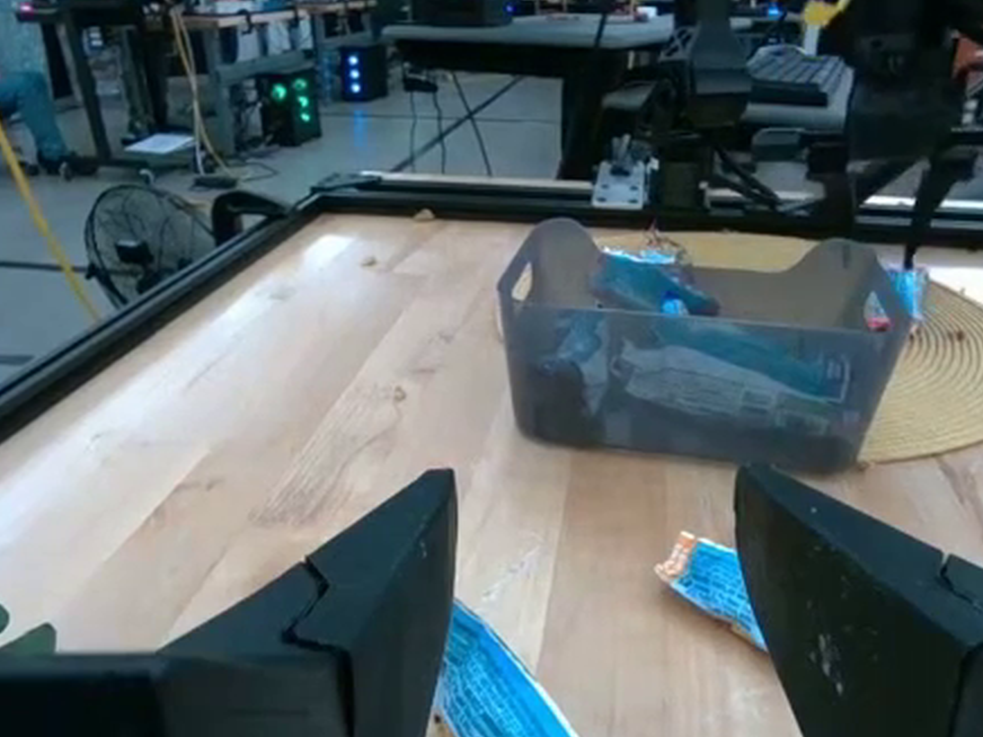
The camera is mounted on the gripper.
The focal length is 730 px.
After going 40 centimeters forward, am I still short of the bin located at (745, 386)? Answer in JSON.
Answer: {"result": false}
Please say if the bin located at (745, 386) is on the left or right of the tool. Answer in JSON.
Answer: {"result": "right"}
